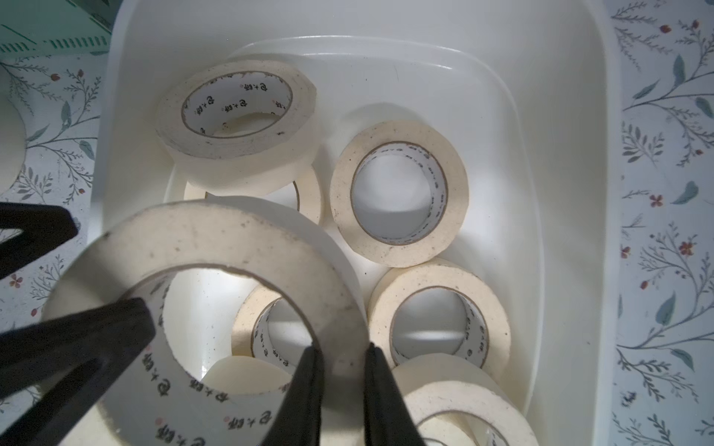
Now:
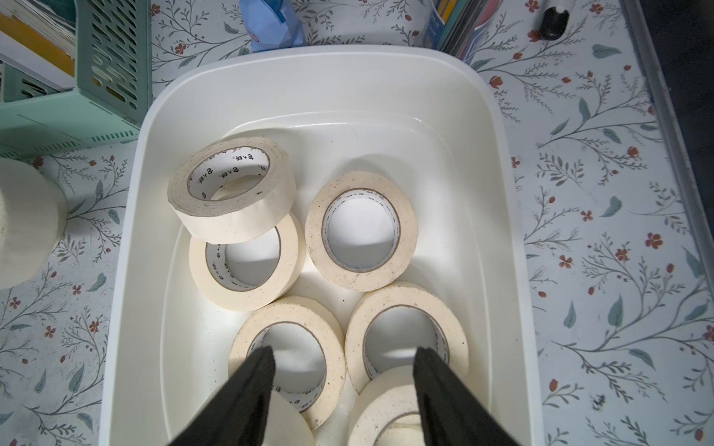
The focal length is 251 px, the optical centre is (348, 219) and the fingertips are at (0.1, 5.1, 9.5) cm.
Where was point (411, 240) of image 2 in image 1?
[459, 212]
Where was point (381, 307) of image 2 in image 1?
[416, 287]
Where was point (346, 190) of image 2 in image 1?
[385, 142]
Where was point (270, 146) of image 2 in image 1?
[291, 74]
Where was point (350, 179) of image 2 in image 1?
[391, 129]
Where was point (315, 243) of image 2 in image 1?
[342, 205]
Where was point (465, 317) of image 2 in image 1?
[507, 305]
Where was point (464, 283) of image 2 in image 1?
[508, 266]
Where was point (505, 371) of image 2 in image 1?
[561, 372]
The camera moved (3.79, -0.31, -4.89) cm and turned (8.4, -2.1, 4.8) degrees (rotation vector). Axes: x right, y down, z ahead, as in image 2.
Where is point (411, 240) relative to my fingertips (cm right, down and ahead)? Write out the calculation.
Match in image 1: (459, 212)
Lens distortion: small
With the camera's turn undone = (459, 212) rotated by (-8.4, 2.1, -4.8) degrees = (471, 239)
Shift in x = 471 − 411 = 60 px
Pixels from centre = 471 − 348 = 123 px
Depth = (focal length × move right − pixels from centre × move ahead) / shift = (251 × 3.79 − 123 × (-4.89)) / 60 = (951.29 − (-601.47)) / 60 = 1552.76 / 60 = 25.9 cm
Right of the camera ≈ 6.6 cm
Down from the camera ≈ 2.0 cm
From the fingertips = (right, down, depth) − fingertips = (6.6, 2.0, 25.9) − (0.1, 5.1, 9.5) = (6.5, -3.1, 16.4) cm
Would the fingertips close on that exact spot? no
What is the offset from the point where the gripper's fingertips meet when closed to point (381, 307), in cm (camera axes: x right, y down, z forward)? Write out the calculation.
Match in image 1: (416, 287)
Lens distortion: small
With the camera's turn undone = (416, 287) rotated by (-8.4, 2.1, -4.8) degrees = (437, 323)
Shift in x = 437 − 381 = 56 px
Pixels from centre = 437 − 348 = 89 px
Depth = (focal length × move right − pixels from centre × move ahead) / shift = (251 × 3.79 − 89 × (-4.89)) / 56 = (951.29 − (-435.21)) / 56 = 1386.5 / 56 = 24.8 cm
Right of the camera ≈ 3.3 cm
Down from the camera ≈ 8.1 cm
From the fingertips = (right, down, depth) − fingertips = (3.3, 8.1, 24.8) − (0.1, 5.1, 9.5) = (3.2, 3.0, 15.3) cm
Would the fingertips close on that exact spot? no
